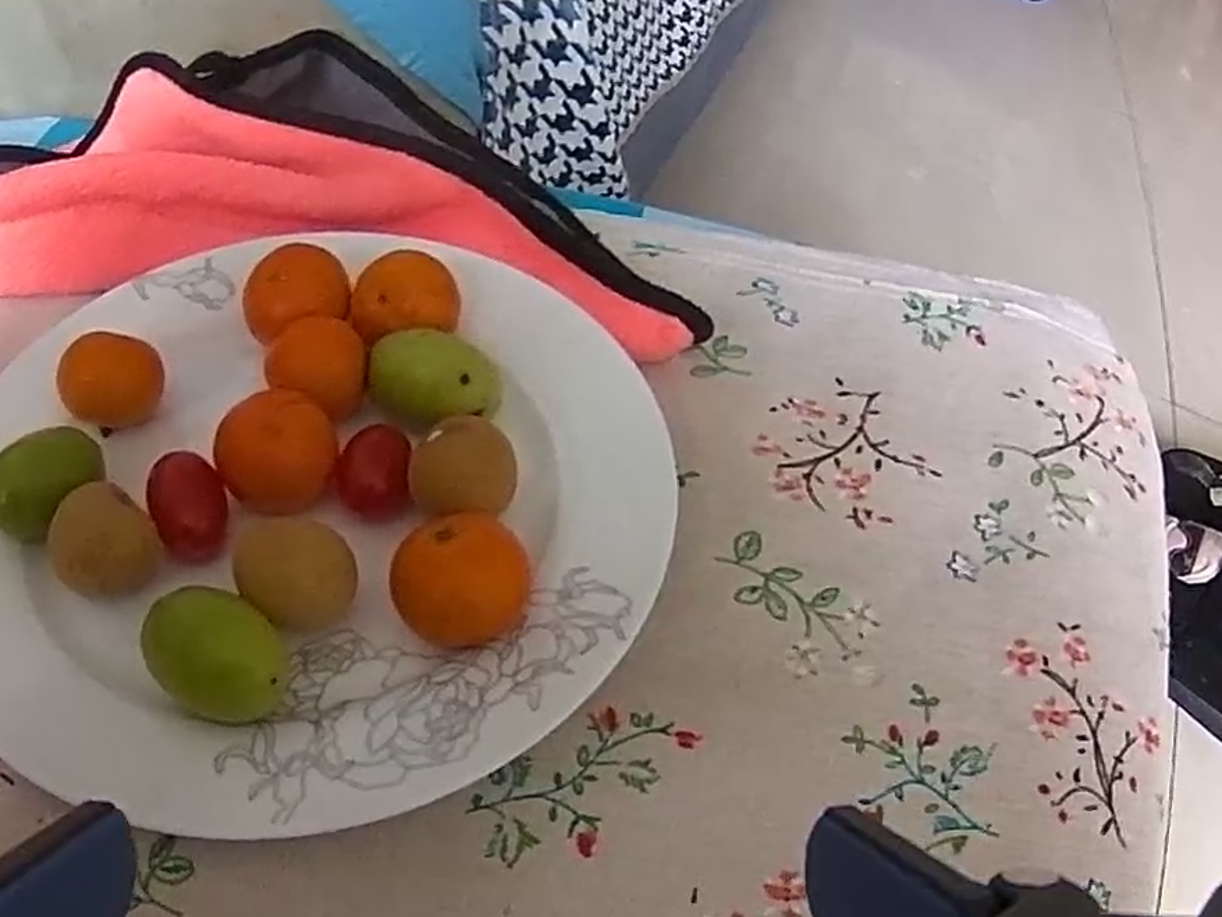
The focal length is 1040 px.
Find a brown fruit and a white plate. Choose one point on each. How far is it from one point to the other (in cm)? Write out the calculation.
Brown fruit: at (464, 466), depth ≈ 25.0 cm
White plate: at (394, 724), depth ≈ 22.6 cm
Gap across the image ≈ 6.1 cm
Depth gap = 25.0 − 22.6 = 2.4 cm
Total distance = √(gap across the image² + depth gap²) = √(6.1² + 2.4²) = 6.6 cm
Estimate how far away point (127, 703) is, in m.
0.234
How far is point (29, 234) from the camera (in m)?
0.333
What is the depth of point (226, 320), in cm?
31.3
